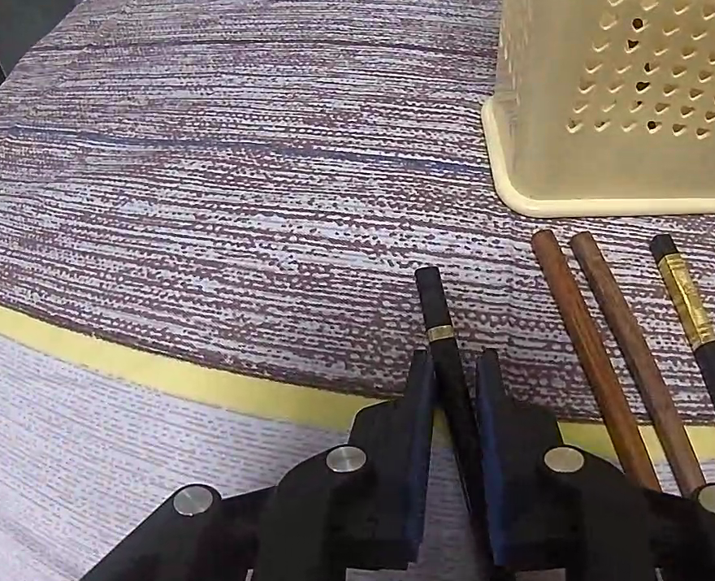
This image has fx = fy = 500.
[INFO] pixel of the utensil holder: (x=696, y=18)
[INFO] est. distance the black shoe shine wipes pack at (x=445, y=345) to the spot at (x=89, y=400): Not in frame.
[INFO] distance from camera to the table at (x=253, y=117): 191 millimetres.
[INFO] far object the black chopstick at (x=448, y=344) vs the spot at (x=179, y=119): The spot at (x=179, y=119).
